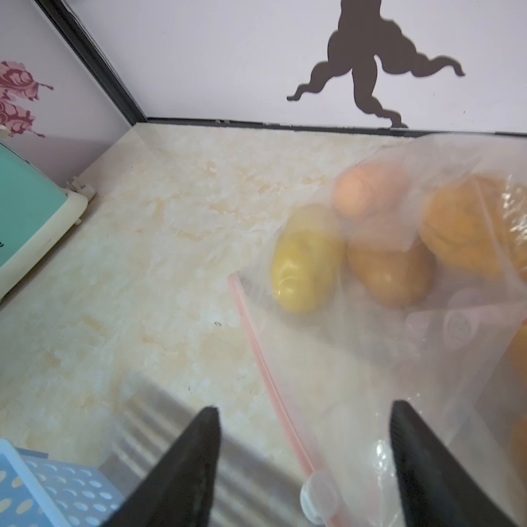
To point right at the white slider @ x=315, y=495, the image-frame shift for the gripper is down.
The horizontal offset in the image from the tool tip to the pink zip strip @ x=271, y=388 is 1.1 in to the left.
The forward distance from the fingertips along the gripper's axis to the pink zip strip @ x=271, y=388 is 4.3 in.
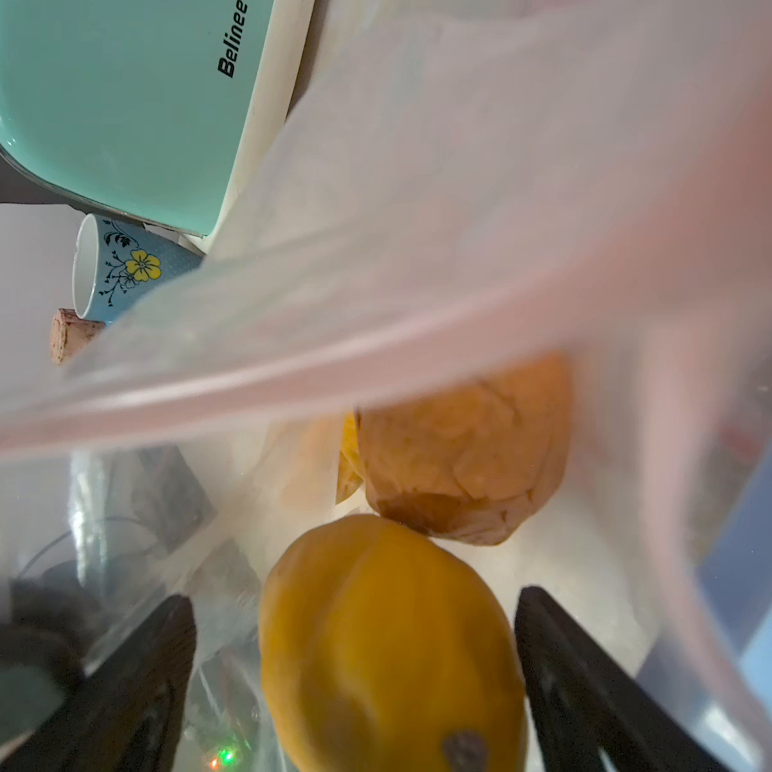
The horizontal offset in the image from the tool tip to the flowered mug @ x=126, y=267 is 7.3 in to the left.
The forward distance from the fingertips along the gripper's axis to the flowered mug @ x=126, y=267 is 11.0 in.
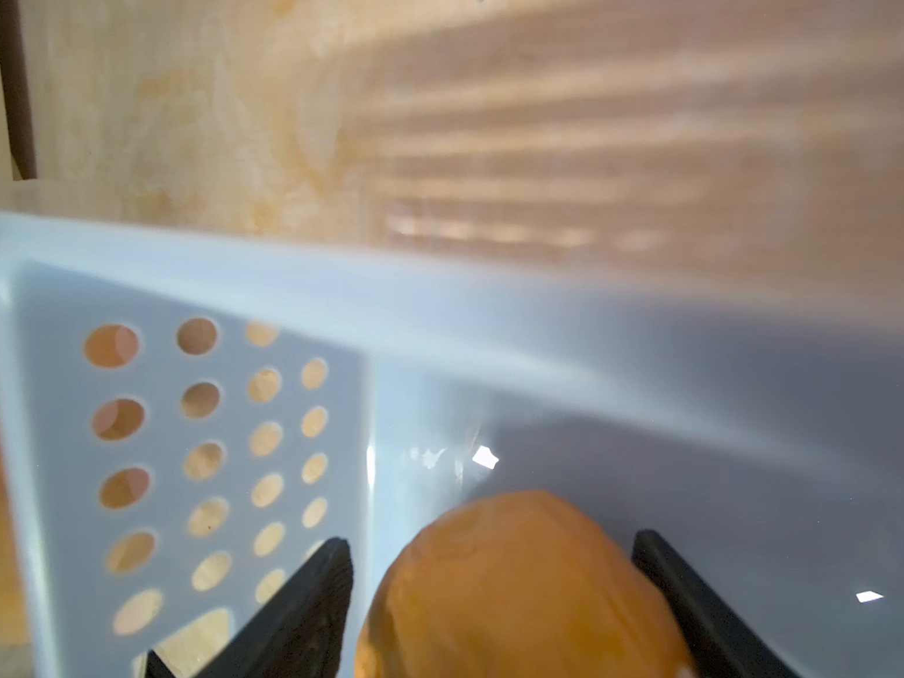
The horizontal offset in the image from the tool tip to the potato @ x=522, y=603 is 0.2 in to the right.
